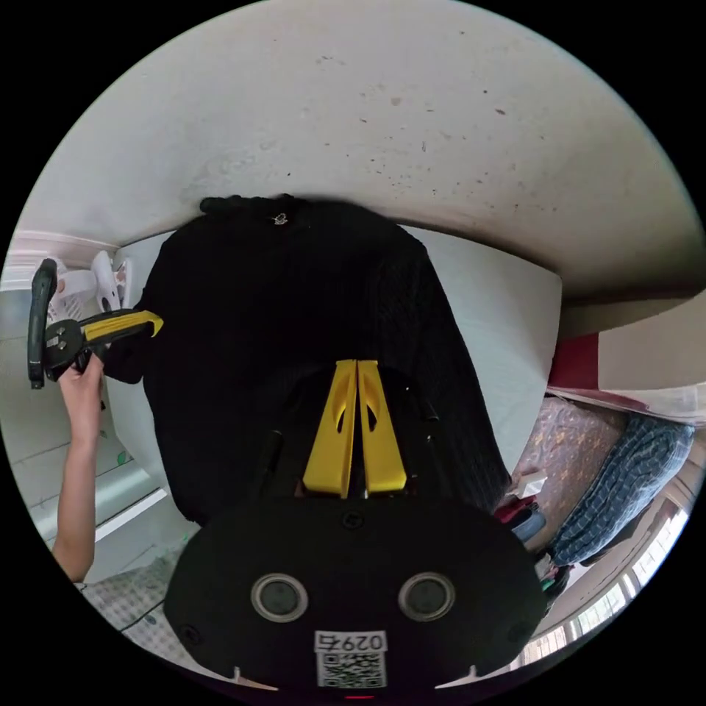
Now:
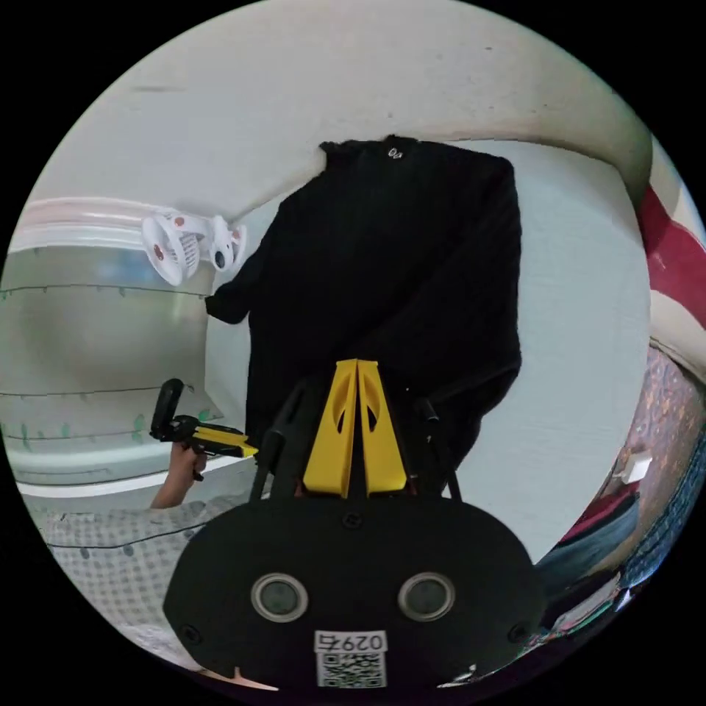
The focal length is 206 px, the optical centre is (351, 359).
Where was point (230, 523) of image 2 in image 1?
on the gripper
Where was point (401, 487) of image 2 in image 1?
on the gripper
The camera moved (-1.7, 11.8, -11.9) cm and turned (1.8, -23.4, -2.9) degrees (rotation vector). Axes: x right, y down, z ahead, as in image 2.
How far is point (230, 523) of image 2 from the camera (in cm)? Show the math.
Same point in image 1: it moves with the camera, so can't triangulate
Depth ≈ 4.0 cm
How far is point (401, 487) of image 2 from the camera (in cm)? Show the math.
Same point in image 1: it moves with the camera, so can't triangulate
Depth ≈ 5.7 cm
